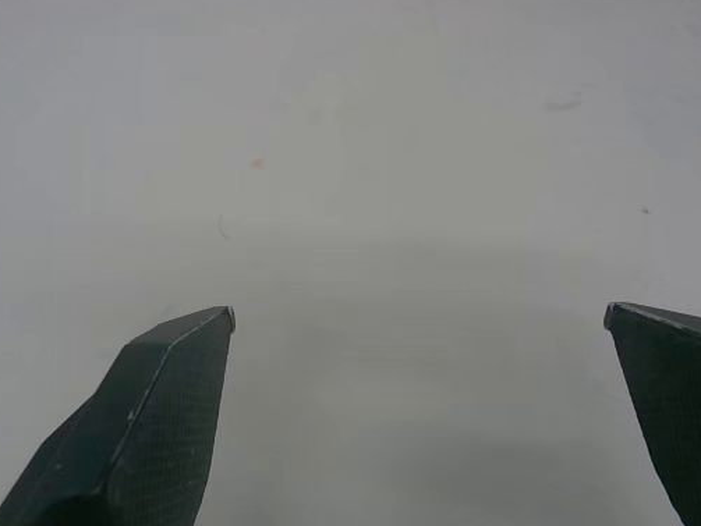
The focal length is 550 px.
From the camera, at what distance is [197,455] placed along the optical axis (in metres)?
0.079

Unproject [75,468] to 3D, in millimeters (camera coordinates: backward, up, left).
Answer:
(-57, -22, 29)

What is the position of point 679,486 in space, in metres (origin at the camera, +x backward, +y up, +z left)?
(-0.077, -0.032, -0.047)

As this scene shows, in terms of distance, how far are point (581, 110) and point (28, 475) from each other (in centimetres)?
17.8

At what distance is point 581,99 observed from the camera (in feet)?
0.598

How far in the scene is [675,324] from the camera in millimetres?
79

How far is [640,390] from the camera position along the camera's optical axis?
3.45 inches

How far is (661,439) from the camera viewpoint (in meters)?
0.082

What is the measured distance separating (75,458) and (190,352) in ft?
0.078

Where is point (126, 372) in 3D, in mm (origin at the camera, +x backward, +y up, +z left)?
(-69, -14, 28)

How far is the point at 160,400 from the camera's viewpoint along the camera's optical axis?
68 mm

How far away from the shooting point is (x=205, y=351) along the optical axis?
8.6 cm

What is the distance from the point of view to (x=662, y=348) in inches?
3.24

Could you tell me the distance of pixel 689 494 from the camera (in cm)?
7.5
